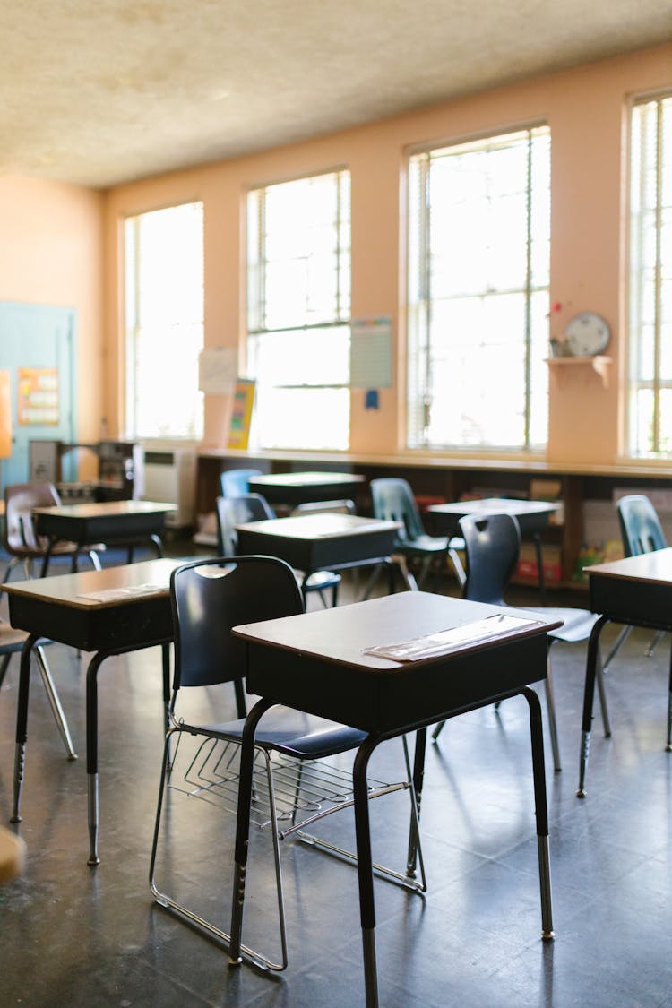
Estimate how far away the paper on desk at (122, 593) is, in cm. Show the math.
Opposite edges: (81, 599), (168, 588)
Real size ~ 26.7 cm
Size in pixels = sqrt((168 - 81)**2 + (599 - 588)**2) = 88 px
Focal length ~ 960 px
Depth = focal length * real size / size in pixels = 960 * 26.7 / 88 = 291.3 cm
